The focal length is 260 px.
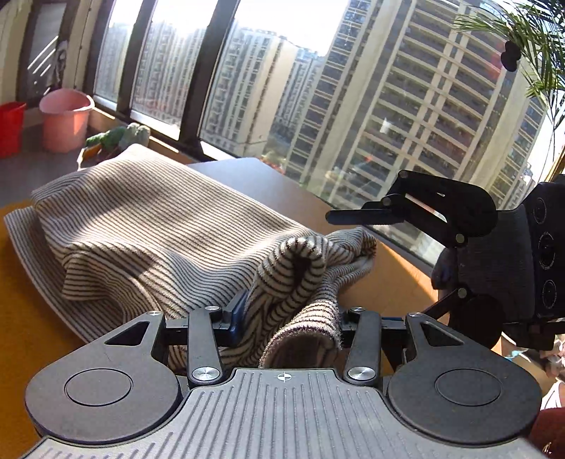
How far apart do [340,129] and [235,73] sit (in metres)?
0.557

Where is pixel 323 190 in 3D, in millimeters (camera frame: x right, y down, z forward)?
(171, -180, 1084)

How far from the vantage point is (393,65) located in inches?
29.55

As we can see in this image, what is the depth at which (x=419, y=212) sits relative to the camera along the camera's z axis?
15.1 cm

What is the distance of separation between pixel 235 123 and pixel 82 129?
3.596ft

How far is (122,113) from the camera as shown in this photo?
1334 mm

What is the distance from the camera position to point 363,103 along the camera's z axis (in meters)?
0.870

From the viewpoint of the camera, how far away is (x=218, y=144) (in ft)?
3.974

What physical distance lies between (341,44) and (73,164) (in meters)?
1.491

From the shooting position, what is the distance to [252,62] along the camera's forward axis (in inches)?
38.48

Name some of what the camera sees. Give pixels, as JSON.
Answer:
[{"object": "wooden table", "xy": [21, 335]}]

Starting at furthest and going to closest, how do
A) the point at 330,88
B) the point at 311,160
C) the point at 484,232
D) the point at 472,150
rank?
1. the point at 311,160
2. the point at 330,88
3. the point at 472,150
4. the point at 484,232

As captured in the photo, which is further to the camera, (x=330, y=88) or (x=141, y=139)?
(x=141, y=139)

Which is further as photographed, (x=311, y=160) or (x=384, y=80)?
(x=311, y=160)

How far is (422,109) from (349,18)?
17.86 inches

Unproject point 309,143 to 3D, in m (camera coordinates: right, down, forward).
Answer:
(0.110, -0.366, 1.031)

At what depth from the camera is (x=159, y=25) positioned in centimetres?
106.1

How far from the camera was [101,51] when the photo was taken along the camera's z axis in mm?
1332
